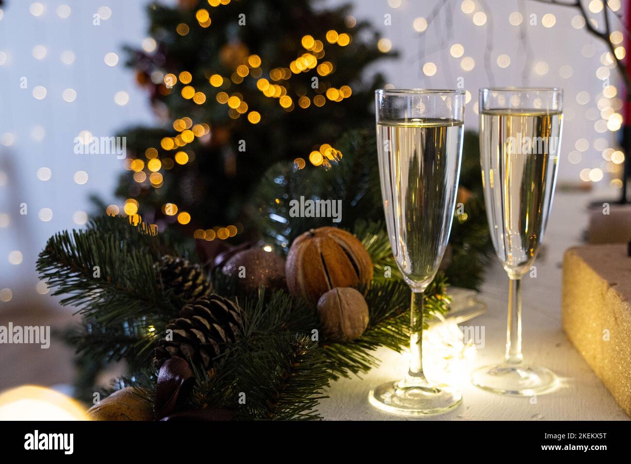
the pine cone located at (202, 331) broader than 3.9 inches

no

Give an estimate of the overall length of the pine cone located at (202, 331). Answer in inches. A rough figure will do. Number only.

3

Along whichever side is longest, how long is the champagne flute located at (419, 218)? Answer in inches. A rough figure will do. Number only.

9

